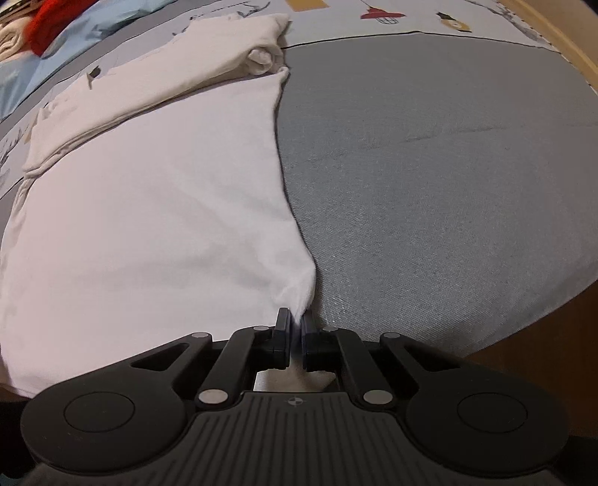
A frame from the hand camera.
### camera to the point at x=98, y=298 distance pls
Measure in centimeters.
19.9 cm

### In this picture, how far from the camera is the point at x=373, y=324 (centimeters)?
17.3 cm

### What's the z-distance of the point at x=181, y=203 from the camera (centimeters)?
22.1 cm

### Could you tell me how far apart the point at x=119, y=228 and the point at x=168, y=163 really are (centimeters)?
7.6 cm

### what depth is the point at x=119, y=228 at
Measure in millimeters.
220 mm

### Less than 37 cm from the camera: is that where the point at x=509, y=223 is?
yes

